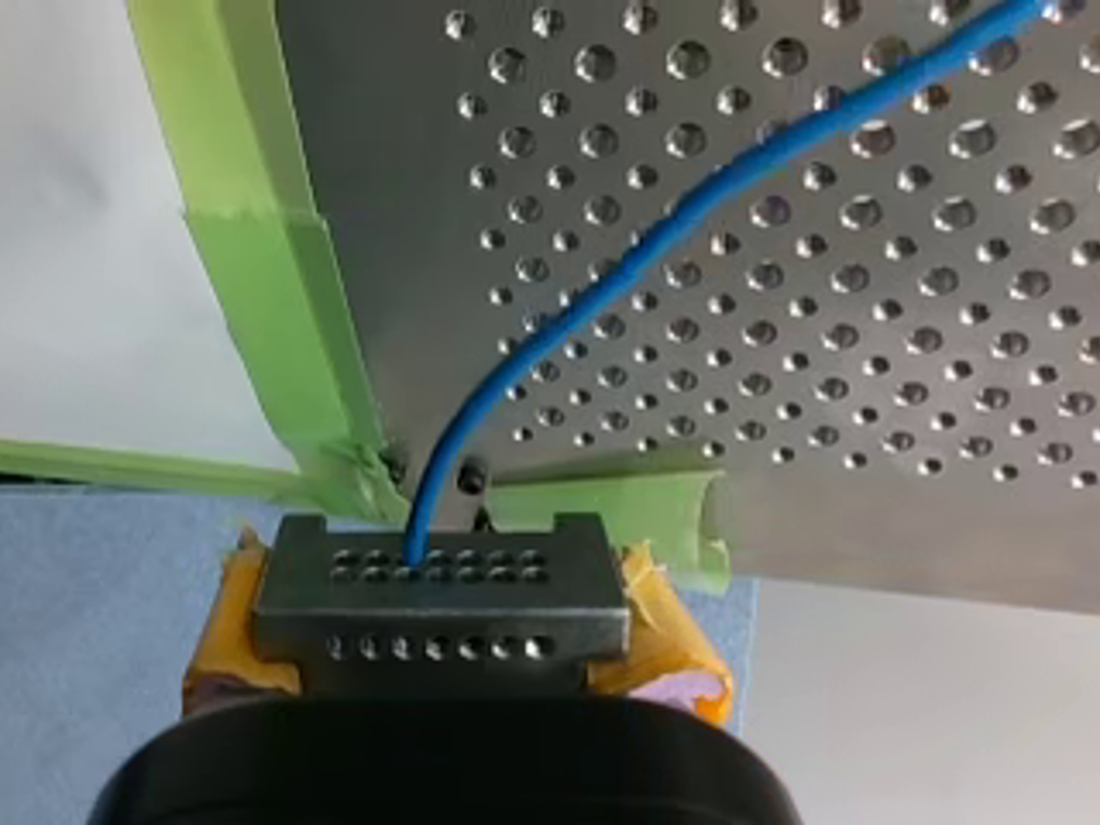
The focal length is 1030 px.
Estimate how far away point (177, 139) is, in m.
0.285
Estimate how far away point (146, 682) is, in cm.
52.4
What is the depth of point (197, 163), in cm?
29.0
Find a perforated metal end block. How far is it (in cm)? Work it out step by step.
Location: (482, 623)
Edges: (256, 605), (623, 605)
Apparent size = 623 - 256 = 367 px
Physical size: about 4.0 cm
Distance = focal length * physical size / apparent size = 1030 * 4.0 / 367 = 11.2 cm
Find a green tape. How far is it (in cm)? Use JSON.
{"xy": [651, 507], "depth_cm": 35.1}
